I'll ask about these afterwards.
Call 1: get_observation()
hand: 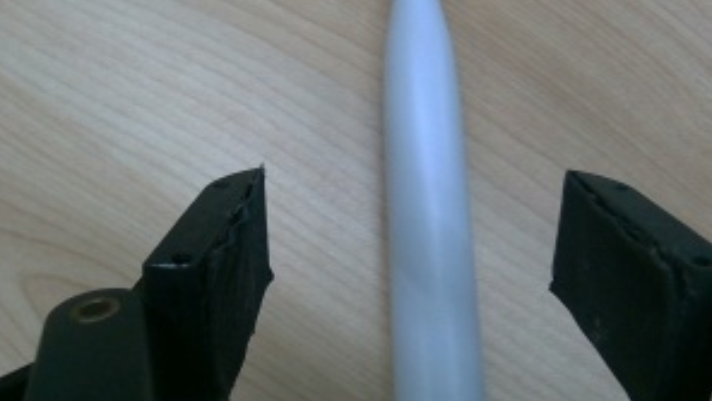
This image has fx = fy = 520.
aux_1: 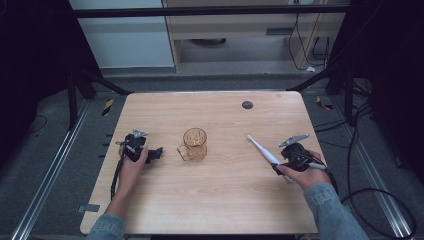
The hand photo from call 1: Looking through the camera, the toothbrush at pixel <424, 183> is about 6.0 in away.
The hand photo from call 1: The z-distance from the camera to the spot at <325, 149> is 6.8 in.
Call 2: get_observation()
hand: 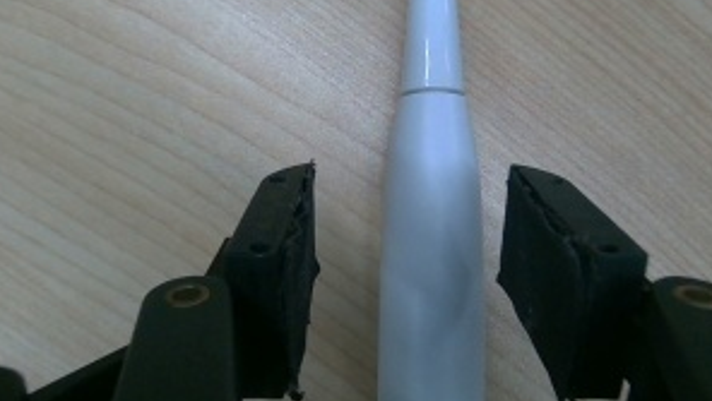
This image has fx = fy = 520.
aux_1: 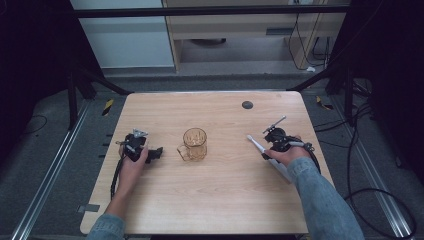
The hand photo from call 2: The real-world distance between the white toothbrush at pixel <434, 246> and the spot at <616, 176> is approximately 2.8 in.
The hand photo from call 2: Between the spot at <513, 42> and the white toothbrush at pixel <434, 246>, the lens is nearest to the white toothbrush at pixel <434, 246>.
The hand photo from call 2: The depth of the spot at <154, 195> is 5.5 in.
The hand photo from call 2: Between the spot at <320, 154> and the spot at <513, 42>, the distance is 2.4 in.
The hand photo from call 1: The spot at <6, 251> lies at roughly 6.3 in from the camera.
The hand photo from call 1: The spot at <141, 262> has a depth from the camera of 6.4 in.
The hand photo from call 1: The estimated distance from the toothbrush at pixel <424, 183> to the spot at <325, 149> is 1.5 in.
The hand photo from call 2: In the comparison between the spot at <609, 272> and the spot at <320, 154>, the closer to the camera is the spot at <609, 272>.
